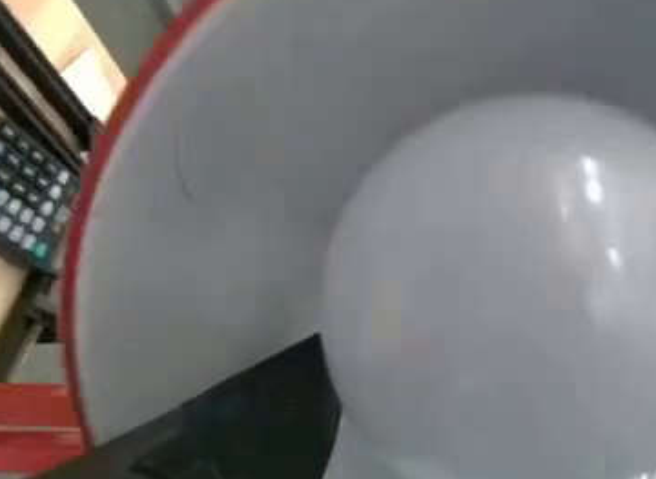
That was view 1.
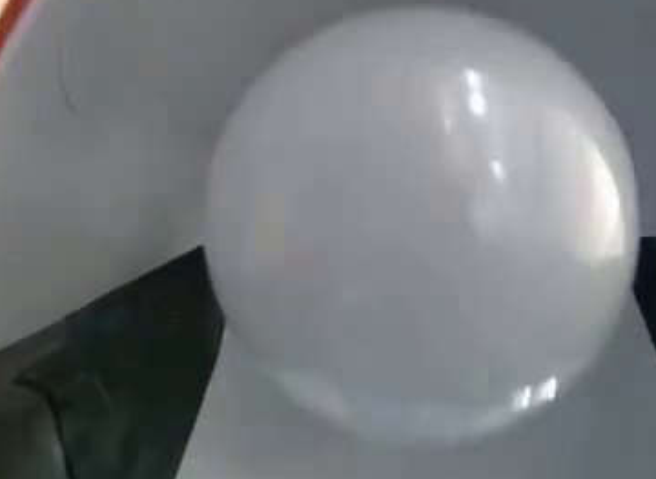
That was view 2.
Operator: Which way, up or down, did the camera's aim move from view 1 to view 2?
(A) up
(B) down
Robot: (B) down
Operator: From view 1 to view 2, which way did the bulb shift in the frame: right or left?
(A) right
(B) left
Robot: (B) left
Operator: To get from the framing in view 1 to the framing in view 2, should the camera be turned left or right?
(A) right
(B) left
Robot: (A) right
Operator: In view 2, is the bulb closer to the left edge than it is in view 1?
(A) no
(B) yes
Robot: (B) yes
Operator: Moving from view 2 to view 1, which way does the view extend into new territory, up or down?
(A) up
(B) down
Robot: (A) up
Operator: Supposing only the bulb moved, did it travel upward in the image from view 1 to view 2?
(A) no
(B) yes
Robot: (B) yes
